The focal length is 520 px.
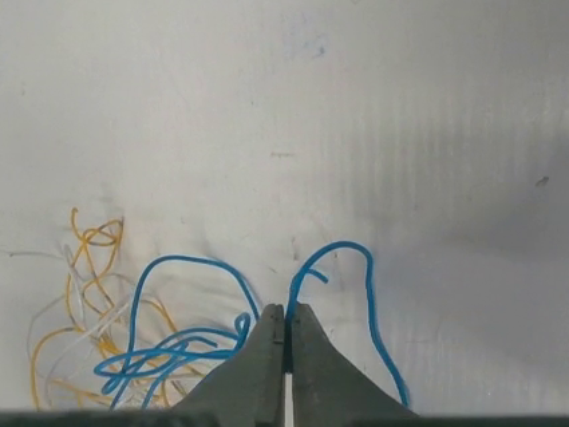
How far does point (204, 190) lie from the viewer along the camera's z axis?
0.211 meters

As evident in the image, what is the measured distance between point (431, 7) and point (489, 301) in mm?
84

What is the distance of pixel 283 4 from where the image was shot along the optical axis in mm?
175

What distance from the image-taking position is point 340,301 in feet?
0.588

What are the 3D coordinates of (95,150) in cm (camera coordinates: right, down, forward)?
(-8.9, -2.9, 25.0)

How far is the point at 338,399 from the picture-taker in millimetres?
79

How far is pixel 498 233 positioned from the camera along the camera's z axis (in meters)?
0.144

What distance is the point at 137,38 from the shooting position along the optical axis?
220 mm

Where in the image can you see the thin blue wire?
(336, 245)

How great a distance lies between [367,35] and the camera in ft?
0.519

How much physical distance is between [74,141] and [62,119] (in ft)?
0.043

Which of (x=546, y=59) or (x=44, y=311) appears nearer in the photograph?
(x=546, y=59)

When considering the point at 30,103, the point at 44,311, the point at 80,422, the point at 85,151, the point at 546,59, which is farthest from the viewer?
the point at 44,311

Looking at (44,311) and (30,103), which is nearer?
(30,103)

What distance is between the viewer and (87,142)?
0.253m

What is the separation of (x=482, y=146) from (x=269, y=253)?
8.6 cm

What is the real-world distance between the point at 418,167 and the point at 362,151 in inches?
0.76

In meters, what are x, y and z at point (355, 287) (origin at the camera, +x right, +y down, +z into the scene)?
(0.024, 0.025, 0.174)
